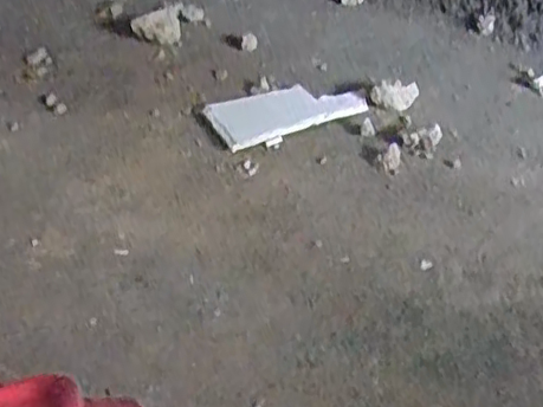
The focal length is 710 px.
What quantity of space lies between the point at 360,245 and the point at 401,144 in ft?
0.668

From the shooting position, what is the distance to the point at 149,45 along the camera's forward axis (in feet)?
3.884

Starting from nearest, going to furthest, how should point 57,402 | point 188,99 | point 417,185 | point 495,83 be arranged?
point 57,402 → point 417,185 → point 188,99 → point 495,83

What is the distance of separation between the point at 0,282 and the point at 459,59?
77.4 centimetres

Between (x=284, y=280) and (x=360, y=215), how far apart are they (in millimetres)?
139

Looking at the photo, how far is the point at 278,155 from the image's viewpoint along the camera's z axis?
3.139 feet

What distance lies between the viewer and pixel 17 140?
0.932 metres

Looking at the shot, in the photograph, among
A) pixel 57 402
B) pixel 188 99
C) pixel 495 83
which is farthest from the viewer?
pixel 495 83

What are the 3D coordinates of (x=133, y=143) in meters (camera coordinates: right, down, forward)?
(-0.178, -0.077, 0.927)

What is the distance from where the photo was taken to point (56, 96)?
1.006 m

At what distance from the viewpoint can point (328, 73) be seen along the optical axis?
3.654ft

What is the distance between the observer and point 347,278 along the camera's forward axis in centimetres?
77.9

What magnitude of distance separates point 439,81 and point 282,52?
24.9cm

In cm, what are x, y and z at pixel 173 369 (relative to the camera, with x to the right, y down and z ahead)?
(-9.4, 16.0, 68.8)

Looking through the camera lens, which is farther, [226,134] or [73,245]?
[226,134]

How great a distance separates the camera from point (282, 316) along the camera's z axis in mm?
735

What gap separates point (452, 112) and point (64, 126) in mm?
548

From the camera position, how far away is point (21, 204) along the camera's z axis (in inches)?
34.41

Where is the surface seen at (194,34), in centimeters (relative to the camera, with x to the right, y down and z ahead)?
(-12.7, -27.9, 118.9)

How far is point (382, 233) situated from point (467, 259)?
100 millimetres

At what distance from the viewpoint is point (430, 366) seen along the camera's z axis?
69.6 centimetres

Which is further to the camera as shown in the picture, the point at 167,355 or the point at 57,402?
the point at 167,355

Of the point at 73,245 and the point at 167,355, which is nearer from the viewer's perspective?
the point at 167,355
